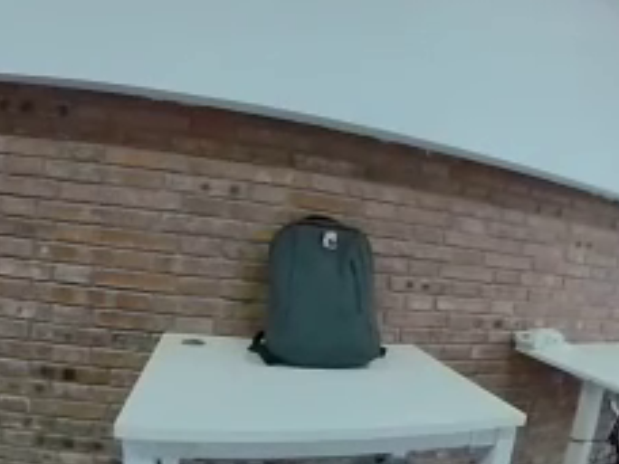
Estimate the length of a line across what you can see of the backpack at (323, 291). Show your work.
Real size ≈ 27.4 cm
Edges: (267, 291), (373, 291)
Size in the image = 373 - 267 = 106 px
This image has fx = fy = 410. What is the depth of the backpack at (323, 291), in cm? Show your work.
Distance = focal length · real size / size in the image = 410 · 27.4 / 106 = 106.0 cm
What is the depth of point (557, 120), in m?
1.342
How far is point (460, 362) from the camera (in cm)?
145.0
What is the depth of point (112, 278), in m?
1.059
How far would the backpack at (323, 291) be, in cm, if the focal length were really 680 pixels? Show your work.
Distance = focal length · real size / size in the image = 680 · 27.4 / 106 = 175.8 cm
